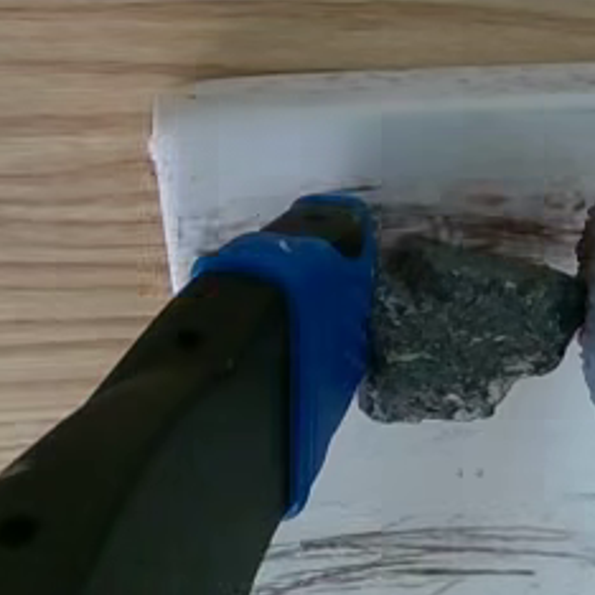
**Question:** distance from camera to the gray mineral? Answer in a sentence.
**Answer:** It's 12.9 cm away.

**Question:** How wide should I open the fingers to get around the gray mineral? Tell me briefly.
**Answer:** Close to 2.5 cm.

